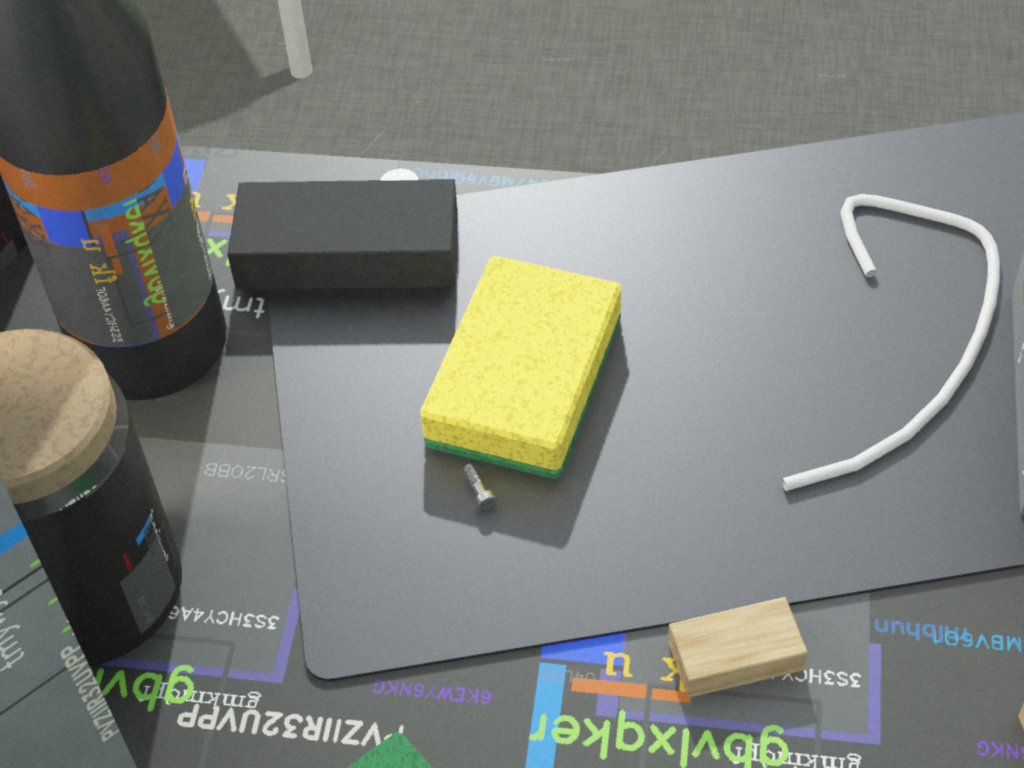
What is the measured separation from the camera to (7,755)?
54.3 cm

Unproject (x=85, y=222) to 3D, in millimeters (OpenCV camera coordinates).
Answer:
(-178, -68, 730)

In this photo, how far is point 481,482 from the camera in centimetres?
77.8

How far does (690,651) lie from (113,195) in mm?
303

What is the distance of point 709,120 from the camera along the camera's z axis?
217.5 centimetres

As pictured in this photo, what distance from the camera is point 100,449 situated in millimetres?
653

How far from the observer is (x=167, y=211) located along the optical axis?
29.56 inches

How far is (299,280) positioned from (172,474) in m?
0.120

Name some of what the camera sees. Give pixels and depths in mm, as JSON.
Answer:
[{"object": "sponge", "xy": [522, 367], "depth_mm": 792}, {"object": "bolt", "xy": [481, 492], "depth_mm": 774}]

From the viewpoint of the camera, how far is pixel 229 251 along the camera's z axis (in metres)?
0.843

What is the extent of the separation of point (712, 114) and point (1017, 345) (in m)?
1.407

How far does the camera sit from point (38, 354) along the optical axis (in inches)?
26.32

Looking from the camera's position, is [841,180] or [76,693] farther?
[841,180]

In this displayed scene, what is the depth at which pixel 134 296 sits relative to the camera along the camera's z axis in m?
0.770

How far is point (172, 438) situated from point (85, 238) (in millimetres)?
116

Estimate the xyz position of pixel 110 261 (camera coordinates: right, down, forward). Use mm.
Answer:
(-173, -53, 750)

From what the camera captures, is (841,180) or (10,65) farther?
(841,180)

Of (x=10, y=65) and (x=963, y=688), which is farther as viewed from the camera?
(x=963, y=688)
